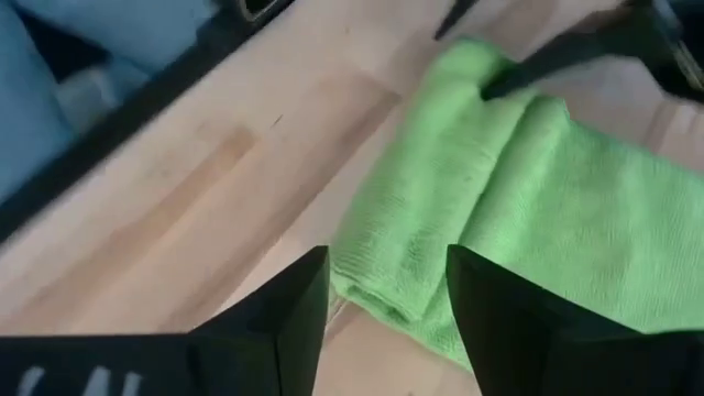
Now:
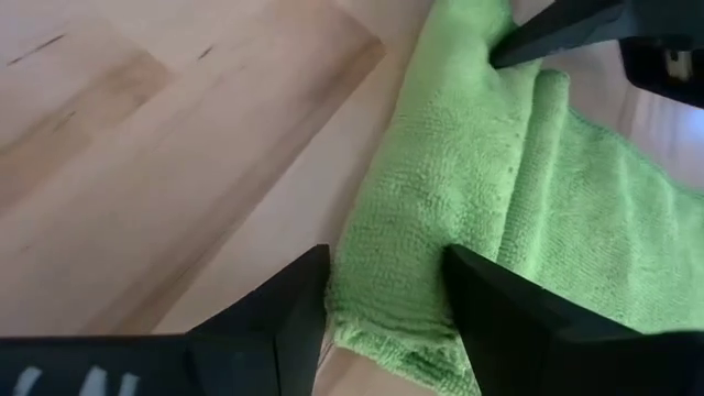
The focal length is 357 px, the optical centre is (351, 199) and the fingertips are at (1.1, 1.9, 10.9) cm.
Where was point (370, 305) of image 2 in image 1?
[358, 271]
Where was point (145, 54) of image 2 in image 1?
[243, 127]
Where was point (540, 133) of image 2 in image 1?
[519, 152]
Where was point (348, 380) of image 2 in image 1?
[353, 324]
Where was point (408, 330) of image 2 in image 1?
[386, 292]
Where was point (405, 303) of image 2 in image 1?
[381, 273]
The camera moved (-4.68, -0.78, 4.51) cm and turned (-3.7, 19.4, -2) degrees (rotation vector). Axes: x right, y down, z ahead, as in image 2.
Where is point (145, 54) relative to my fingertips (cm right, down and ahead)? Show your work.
In image 1: (243, 127)
Lens distortion: small
With the camera's turn undone = (243, 127) rotated by (3.7, -19.4, 2) degrees = (90, 80)
Parallax in x = 90 - 145 = -55 px
Pixels from centre = 90 - 351 = -261 px
Depth = (focal length · move right - pixels from centre · move ahead) / parallax = (357 · (-4.68) - (-261) · 4.51) / (-55) = (-1670.76 - (-1177.11)) / (-55) = -493.65 / (-55) = 9.0 cm
Right of the camera = (x - centre x) · depth / focal length = (145 - 351) · 9.0 / 357 = -5.2 cm
Down from the camera = (y - centre y) · depth / focal length = (54 - 199) · 9.0 / 357 = -3.7 cm
Offset = (right, down, depth) - fingertips = (-5.2, -3.7, 9.0) - (1.1, 1.9, 10.9) = (-6.3, -5.6, -1.9) cm
Would the fingertips close on that exact spot? no
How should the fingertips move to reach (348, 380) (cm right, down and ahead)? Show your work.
In image 1: (353, 324)
Lens distortion: small
With the camera's turn undone = (353, 324) rotated by (3.7, -19.4, 2) degrees = (225, 303)
Parallax in x = 225 - 348 = -123 px
Pixels from centre = 225 - 351 = -126 px
Depth = (focal length · move right - pixels from centre · move ahead) / parallax = (357 · (-4.68) - (-126) · 4.51) / (-123) = (-1670.76 - (-568.26)) / (-123) = -1102.5 / (-123) = 9.0 cm
Right of the camera = (x - centre x) · depth / focal length = (348 - 351) · 9.0 / 357 = -0.1 cm
Down from the camera = (y - centre y) · depth / focal length = (380 - 199) · 9.0 / 357 = 4.6 cm
Offset = (right, down, depth) - fingertips = (-0.1, 4.6, 9.0) - (1.1, 1.9, 10.9) = (-1.2, 2.7, -1.9) cm
Would the fingertips close on that exact spot? no
